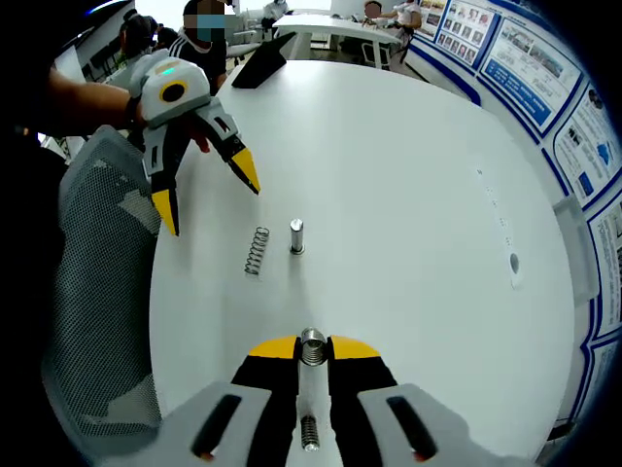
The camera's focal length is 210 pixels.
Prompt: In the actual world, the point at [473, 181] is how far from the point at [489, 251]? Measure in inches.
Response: 6.0 in.

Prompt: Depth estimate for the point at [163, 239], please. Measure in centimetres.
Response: 21.9 cm.

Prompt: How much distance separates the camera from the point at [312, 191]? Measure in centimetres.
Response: 26.1 cm.

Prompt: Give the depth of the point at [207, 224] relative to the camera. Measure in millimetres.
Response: 232 mm.

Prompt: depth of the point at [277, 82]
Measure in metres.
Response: 0.388 m.

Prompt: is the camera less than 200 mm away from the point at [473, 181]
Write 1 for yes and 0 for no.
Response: 0

